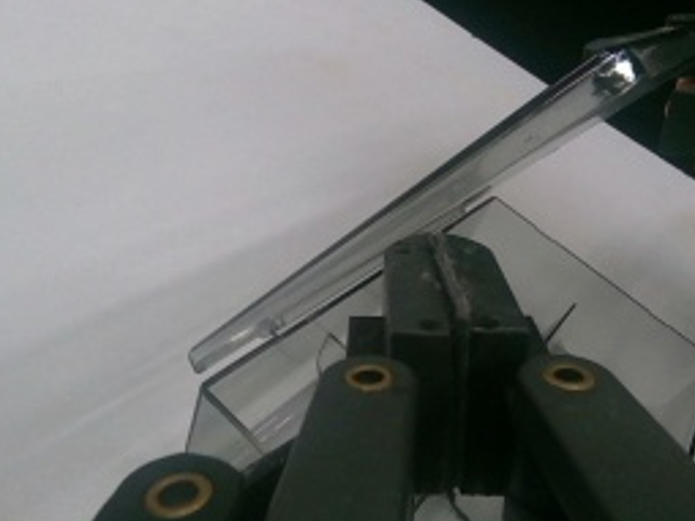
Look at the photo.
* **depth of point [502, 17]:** 0.730 meters
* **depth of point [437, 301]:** 0.090 meters
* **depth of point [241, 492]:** 0.060 meters
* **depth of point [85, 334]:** 0.206 meters
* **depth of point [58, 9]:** 0.359 meters
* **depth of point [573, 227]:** 0.386 meters
